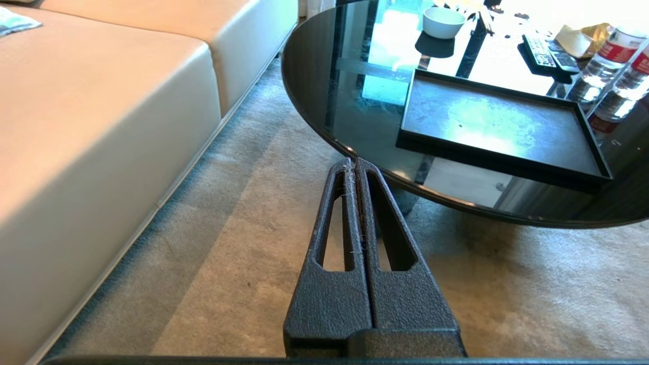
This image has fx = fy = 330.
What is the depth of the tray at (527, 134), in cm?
59.4
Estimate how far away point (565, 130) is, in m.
0.65
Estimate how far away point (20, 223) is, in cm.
47.8
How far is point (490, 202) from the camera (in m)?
0.52
